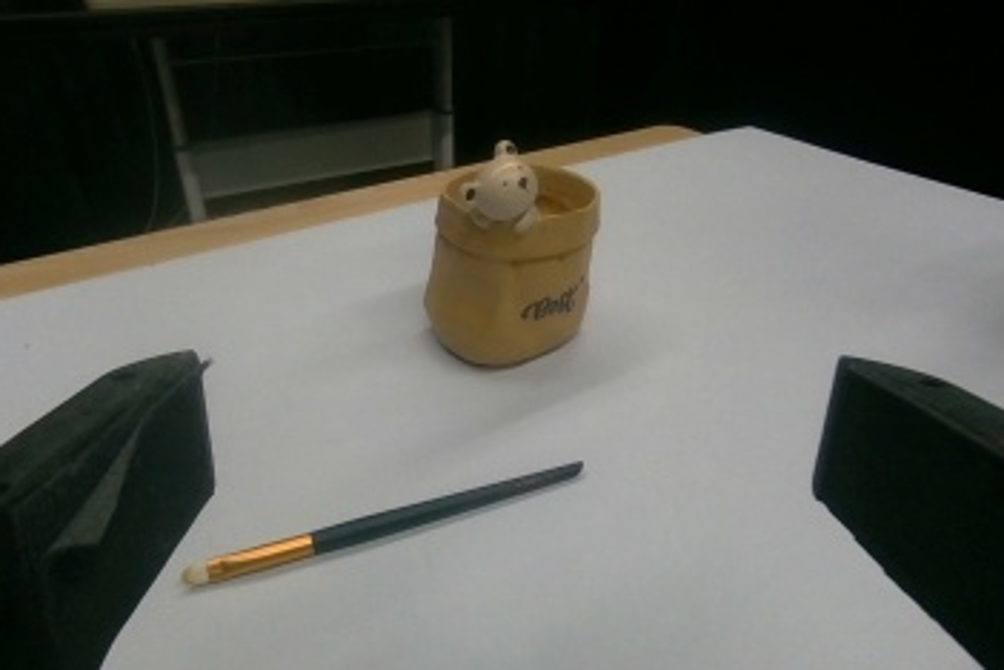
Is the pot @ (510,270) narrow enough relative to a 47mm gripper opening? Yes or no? No
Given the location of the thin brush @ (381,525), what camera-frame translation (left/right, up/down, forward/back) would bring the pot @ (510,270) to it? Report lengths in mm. left 51, then down 98, then back 51
